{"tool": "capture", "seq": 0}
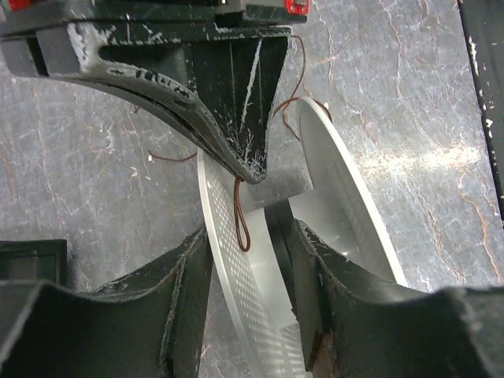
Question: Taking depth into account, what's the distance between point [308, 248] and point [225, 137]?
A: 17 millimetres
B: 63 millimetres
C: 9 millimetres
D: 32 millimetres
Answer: B

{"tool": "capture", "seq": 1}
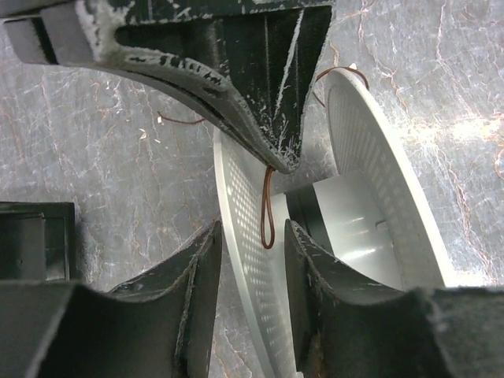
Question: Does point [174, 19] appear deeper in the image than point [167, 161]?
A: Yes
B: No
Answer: B

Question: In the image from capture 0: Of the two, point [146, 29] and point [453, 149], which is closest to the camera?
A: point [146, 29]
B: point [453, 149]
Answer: A

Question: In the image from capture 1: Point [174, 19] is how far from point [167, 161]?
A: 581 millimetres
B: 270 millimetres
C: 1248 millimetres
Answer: B

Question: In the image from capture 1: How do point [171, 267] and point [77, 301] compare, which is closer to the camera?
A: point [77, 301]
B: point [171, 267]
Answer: A

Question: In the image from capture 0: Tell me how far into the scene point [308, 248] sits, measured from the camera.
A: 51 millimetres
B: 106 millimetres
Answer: B

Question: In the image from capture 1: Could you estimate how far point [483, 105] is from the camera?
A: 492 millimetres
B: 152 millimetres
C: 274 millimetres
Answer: C

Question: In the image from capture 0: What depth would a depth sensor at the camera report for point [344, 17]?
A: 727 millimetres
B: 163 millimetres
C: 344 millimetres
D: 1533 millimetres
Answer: C

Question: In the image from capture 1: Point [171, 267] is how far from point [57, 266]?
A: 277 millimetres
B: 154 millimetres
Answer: A

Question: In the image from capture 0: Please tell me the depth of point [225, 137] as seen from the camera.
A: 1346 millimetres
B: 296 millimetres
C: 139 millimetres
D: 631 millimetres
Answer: C

